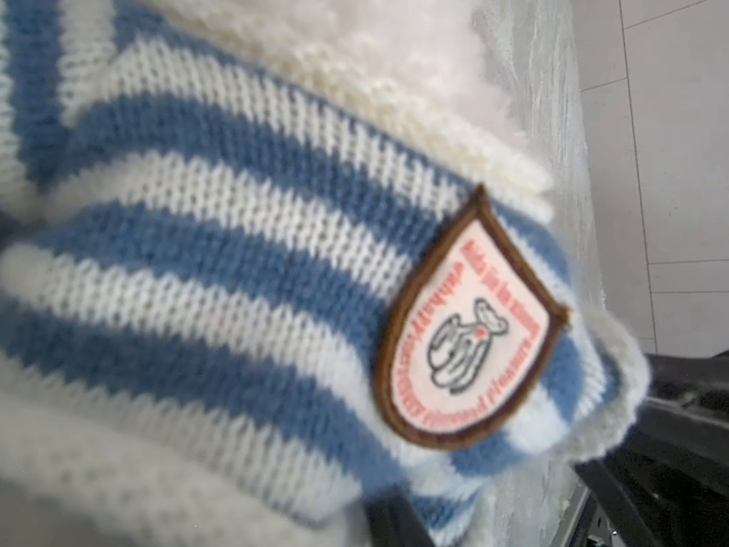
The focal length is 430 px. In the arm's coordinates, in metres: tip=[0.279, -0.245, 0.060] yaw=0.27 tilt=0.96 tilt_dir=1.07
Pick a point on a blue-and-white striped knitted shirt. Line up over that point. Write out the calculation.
Blue-and-white striped knitted shirt: pixel (209, 224)
Going straight down, the gripper lands at: (181, 453)
Offset right in the image ≈ -0.040 m (measured parallel to the ground, though from here the point appears right of the landing spot)
Offset up in the image ≈ 0.046 m
Image right, in the arm's axes = (cos(yaw), sin(yaw)) = (cos(0.27), sin(0.27)) = (0.964, 0.267)
Image up, in the arm's axes = (-sin(yaw), cos(yaw)) = (-0.267, 0.964)
Move = offset right * image right + offset up * image up = -0.040 * (0.964, 0.267) + 0.046 * (-0.267, 0.964) = (-0.051, 0.034) m
Target = tip + move = (0.279, -0.245) + (-0.051, 0.034) = (0.228, -0.211) m
Distance to move = sqrt((-0.051)^2 + 0.034^2) = 0.061 m
Lined up before moving (within 0.02 m)? 0.061 >= 0.02, so no
